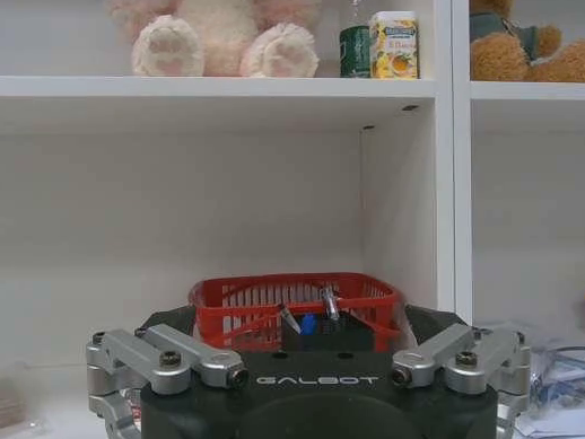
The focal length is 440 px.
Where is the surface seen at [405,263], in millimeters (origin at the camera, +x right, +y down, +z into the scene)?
(134, 52, 529)

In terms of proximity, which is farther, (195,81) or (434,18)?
(434,18)

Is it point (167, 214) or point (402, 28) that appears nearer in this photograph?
point (402, 28)

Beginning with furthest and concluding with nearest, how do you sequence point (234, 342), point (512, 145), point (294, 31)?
point (512, 145) > point (234, 342) > point (294, 31)

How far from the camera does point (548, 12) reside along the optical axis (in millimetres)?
711

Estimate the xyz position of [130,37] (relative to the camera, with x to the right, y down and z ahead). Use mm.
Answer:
(-188, -211, 502)

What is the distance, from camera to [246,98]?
1.366ft

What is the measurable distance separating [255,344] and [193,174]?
0.273 meters

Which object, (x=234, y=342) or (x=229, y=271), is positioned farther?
(x=229, y=271)

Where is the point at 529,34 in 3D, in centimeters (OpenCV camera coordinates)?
(32.6, -25.6, 60.9)

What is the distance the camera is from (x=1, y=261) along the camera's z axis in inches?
23.65

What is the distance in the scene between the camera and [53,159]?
1.984 feet

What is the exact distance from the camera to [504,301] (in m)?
0.730

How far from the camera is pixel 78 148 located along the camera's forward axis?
23.98 inches

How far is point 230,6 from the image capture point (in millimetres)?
504

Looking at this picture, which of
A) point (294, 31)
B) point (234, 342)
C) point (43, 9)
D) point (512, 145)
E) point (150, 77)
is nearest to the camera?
point (150, 77)

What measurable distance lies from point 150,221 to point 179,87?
28.3cm

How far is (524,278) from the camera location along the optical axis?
734 mm

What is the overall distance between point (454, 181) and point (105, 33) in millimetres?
505

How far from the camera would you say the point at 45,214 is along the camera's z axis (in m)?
0.607

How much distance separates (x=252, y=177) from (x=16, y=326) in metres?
0.393

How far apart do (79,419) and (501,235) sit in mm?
650

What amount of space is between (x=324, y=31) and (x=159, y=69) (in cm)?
32.1
